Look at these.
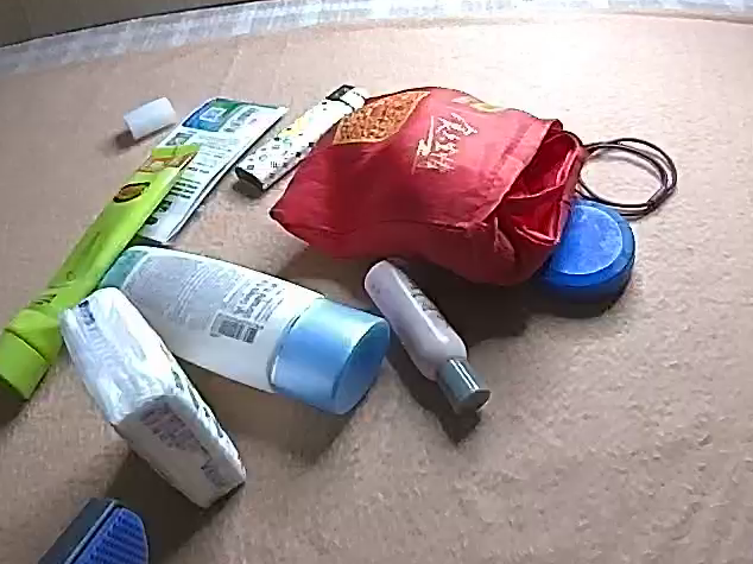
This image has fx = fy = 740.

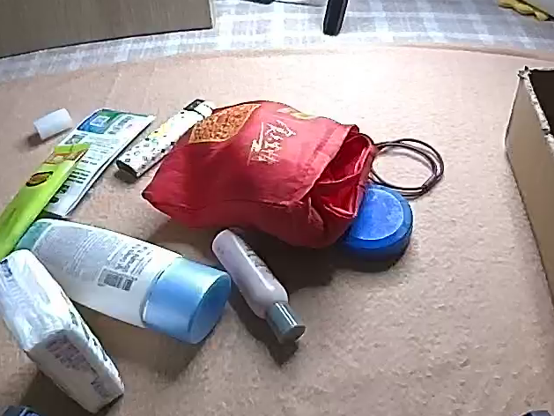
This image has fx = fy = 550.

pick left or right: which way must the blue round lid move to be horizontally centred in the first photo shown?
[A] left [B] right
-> [A] left
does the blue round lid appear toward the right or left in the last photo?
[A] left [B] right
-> [B] right
